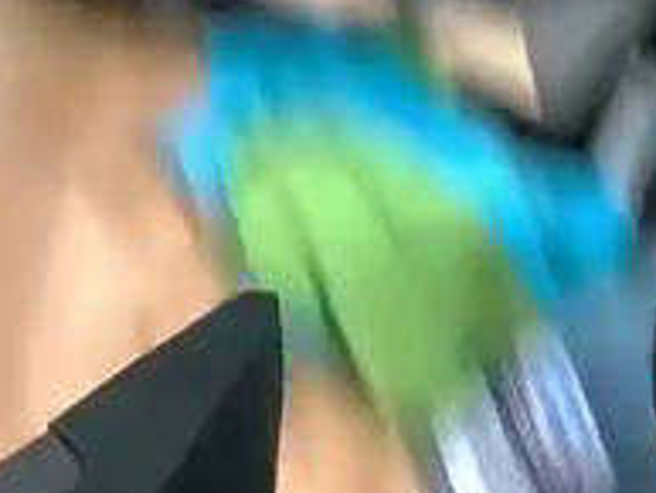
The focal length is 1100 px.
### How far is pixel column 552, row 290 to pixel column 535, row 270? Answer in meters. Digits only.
0.027

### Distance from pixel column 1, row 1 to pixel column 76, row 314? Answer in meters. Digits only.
0.236

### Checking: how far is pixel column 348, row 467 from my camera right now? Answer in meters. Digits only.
0.556

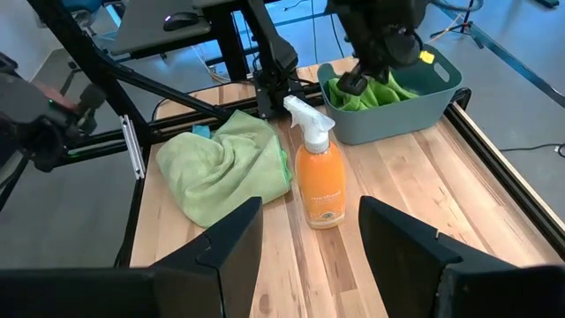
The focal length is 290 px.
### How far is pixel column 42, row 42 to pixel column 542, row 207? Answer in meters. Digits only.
3.960

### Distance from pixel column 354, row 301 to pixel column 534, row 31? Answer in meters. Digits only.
2.915

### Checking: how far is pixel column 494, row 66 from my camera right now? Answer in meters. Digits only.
2.083

